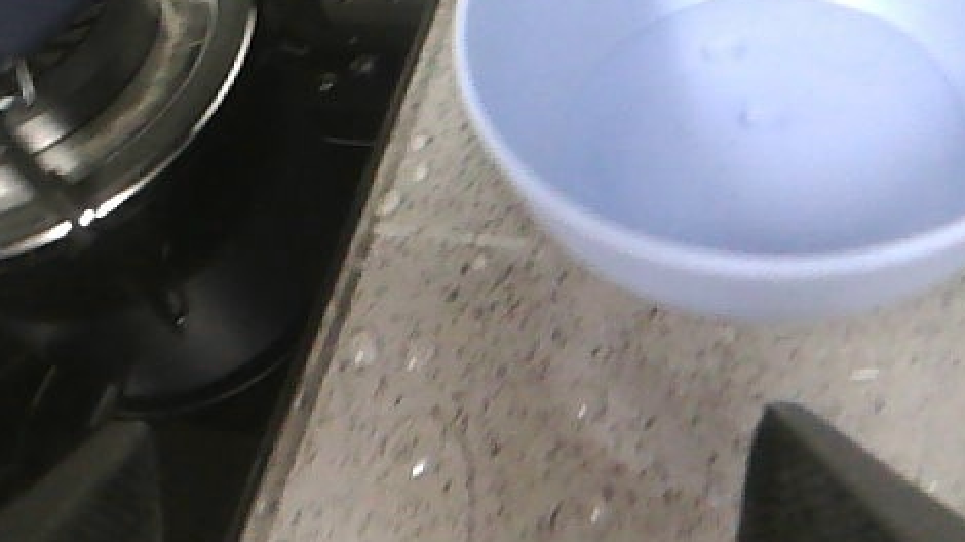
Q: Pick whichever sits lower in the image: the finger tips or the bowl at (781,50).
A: the finger tips
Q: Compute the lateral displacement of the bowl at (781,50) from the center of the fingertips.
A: right 96 millimeters
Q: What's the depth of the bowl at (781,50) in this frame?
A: ~293 millimeters
